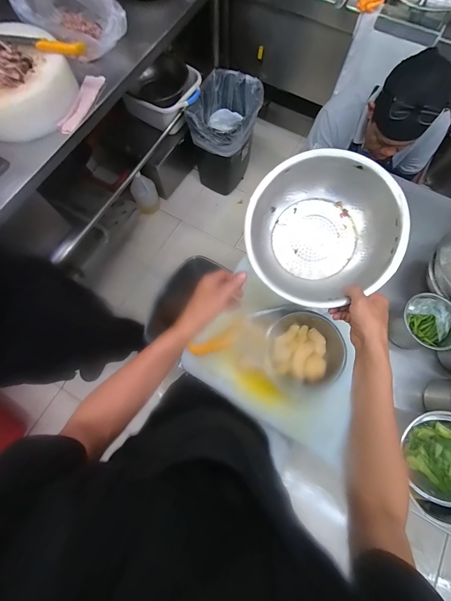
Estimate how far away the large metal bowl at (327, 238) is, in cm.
47.8
